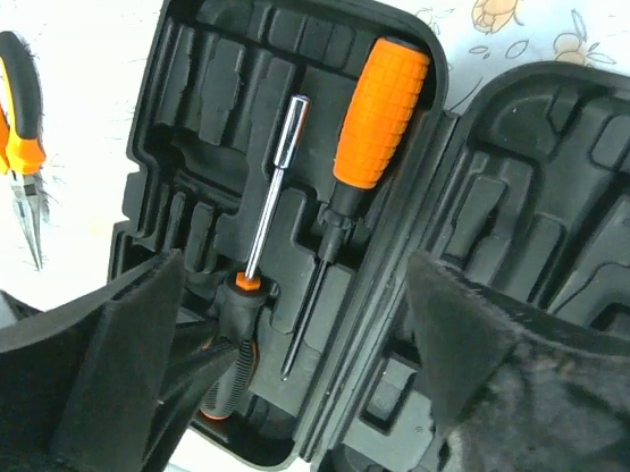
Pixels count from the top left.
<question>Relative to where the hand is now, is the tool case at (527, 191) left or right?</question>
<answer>Right, I think.</answer>
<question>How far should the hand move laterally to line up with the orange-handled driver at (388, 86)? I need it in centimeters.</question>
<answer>Just about 3.8cm to the right.</answer>
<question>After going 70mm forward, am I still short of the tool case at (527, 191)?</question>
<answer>Nope.</answer>
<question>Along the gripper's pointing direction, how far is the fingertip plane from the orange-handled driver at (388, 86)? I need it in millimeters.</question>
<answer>Roughly 71mm.</answer>
